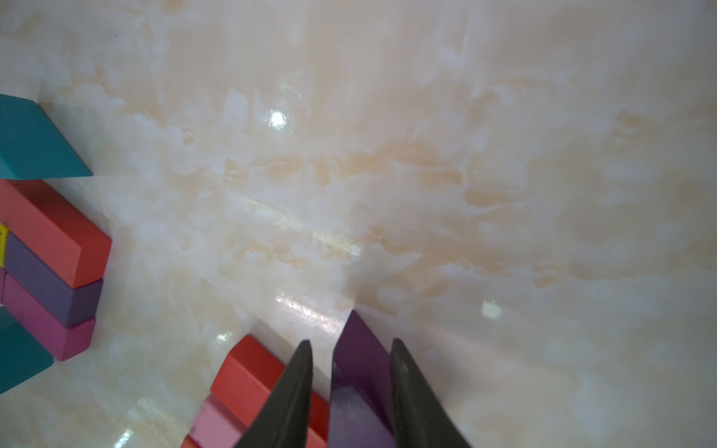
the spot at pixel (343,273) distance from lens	0.114 metres
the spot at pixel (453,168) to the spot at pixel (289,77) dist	0.075 metres
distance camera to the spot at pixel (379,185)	0.103 metres
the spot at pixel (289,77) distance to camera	0.105 metres
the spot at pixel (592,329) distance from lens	0.091 metres
